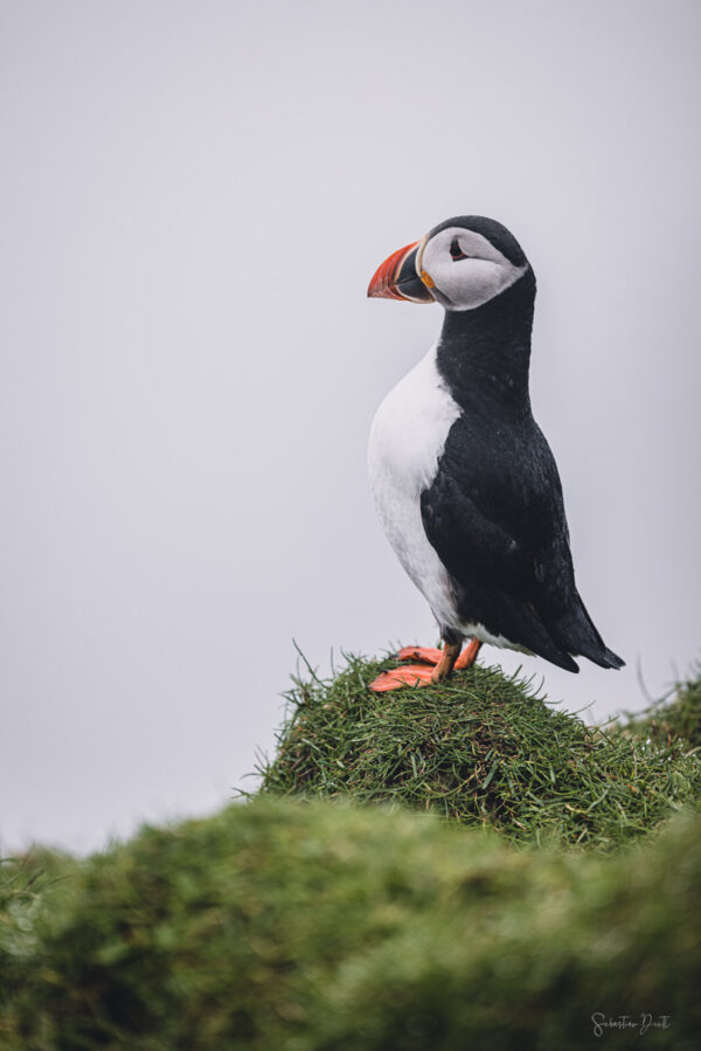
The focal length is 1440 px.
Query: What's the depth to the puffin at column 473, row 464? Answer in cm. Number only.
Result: 61.1
